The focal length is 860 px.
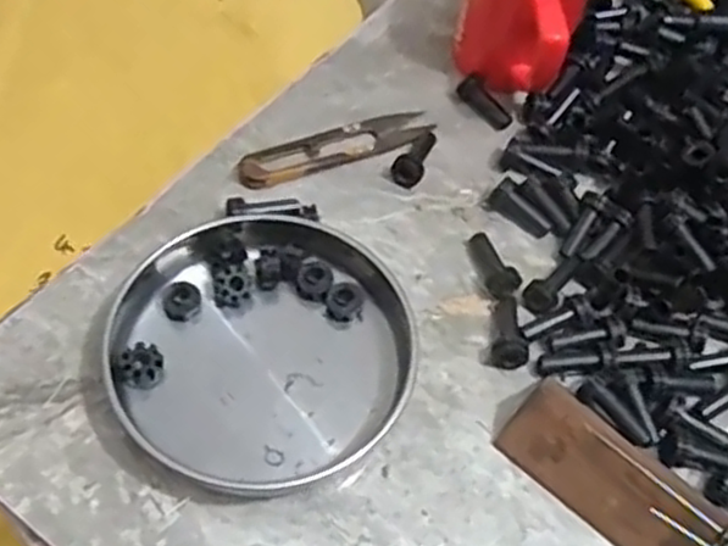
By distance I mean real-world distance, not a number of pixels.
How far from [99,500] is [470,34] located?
1.111 ft

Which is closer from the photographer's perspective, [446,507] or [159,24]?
[446,507]

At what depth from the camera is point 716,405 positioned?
427mm

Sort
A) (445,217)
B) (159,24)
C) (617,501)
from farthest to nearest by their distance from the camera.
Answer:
1. (159,24)
2. (445,217)
3. (617,501)

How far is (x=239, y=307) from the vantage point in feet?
1.482

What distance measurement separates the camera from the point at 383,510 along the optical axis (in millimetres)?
394

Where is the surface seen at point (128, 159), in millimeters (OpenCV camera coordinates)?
(-253, -123, 939)

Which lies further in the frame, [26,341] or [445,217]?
[445,217]

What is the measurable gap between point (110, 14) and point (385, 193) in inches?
22.89

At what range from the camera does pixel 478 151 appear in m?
0.516

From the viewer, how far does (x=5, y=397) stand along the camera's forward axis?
1.351ft

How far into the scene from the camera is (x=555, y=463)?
401 millimetres

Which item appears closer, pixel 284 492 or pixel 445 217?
pixel 284 492

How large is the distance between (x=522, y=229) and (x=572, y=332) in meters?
0.072

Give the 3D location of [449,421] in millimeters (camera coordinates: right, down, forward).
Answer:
(42, 72, 420)

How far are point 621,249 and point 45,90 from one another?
700 millimetres

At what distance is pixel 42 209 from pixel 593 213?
65.1cm

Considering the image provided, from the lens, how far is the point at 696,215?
461 millimetres

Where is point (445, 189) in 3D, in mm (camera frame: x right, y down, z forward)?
(47, -48, 494)

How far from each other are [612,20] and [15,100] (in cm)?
64.8

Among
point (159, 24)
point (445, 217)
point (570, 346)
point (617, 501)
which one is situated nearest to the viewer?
point (617, 501)

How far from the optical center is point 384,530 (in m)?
0.388

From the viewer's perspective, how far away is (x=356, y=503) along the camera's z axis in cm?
39.4
